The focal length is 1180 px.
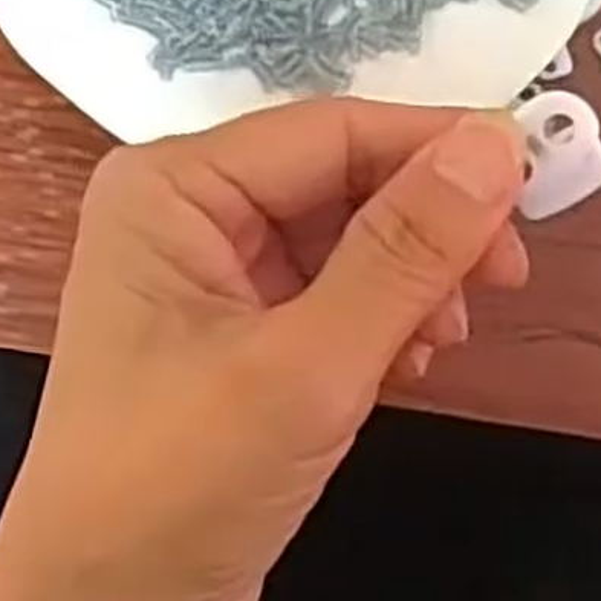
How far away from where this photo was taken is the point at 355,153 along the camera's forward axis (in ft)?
0.715

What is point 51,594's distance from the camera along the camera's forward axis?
0.201 meters

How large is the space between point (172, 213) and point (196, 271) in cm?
1.1

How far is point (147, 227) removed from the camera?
0.675 ft

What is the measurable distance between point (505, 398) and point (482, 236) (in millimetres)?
129

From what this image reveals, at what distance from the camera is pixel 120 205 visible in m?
0.209

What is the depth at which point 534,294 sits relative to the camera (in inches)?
13.16

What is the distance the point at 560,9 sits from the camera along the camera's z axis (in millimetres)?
332

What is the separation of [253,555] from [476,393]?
0.464ft

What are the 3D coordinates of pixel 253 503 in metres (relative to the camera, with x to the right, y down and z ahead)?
(-0.007, 0.032, 0.190)

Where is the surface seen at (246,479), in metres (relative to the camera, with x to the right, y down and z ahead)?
(-0.008, 0.028, 0.188)

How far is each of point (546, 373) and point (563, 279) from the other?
0.028 metres

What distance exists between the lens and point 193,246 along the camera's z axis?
8.17 inches

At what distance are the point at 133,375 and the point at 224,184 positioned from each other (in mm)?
38

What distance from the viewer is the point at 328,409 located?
191mm

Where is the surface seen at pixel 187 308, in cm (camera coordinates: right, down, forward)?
(-1.9, 0.1, 20.4)

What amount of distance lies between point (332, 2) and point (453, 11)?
0.036m

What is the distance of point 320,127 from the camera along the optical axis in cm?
21.6
